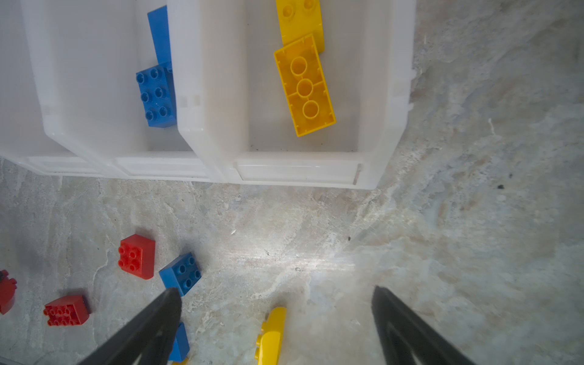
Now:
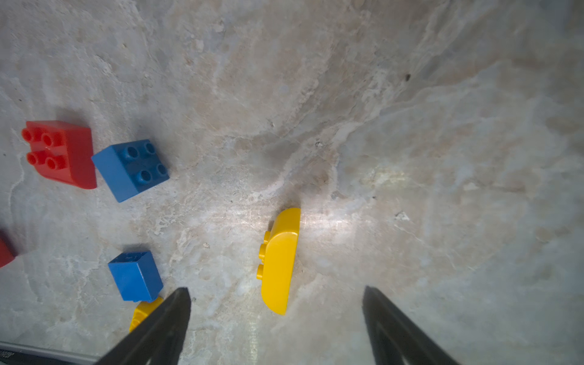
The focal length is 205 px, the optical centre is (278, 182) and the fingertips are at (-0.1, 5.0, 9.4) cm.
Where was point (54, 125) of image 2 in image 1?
[136, 244]
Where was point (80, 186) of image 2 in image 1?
[144, 278]
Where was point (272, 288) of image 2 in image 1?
out of view
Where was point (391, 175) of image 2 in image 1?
[345, 293]
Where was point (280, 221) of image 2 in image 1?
[272, 316]
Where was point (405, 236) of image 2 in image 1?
[358, 336]
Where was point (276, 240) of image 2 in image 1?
[266, 336]
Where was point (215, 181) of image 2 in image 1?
[231, 283]
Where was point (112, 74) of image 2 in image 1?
[173, 213]
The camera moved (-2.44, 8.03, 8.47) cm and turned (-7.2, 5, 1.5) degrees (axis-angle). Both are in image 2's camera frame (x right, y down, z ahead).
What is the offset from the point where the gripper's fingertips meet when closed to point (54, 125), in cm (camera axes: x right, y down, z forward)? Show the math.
In image 1: (136, 244)
Lens distortion: small, but non-square pixels can throw off triangulation
Estimated depth ~ 15.0 cm
Right of the camera ~ -16.4 cm
Down from the camera ~ -4.0 cm
From the fingertips = (right, down, depth) - fingertips = (-16.4, -4.0, 15.0) - (-0.1, 5.0, 9.4) = (-16.3, -9.0, 5.6) cm
Is that point where the fingertips would close? no
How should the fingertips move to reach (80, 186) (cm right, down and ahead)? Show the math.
In image 1: (144, 278)
Lens distortion: small, but non-square pixels can throw off triangulation
Estimated depth ~ 16.3 cm
Right of the camera = (x - centre x) * depth / focal length = (80 - 278) * 16.3 / 205 = -15.7 cm
Down from the camera = (y - centre y) * depth / focal length = (186 - 182) * 16.3 / 205 = 0.3 cm
From the fingertips = (right, down, depth) - fingertips = (-15.7, 0.3, 16.3) - (-0.1, 5.0, 9.4) = (-15.6, -4.7, 6.9) cm
Is that point where the fingertips would close? no
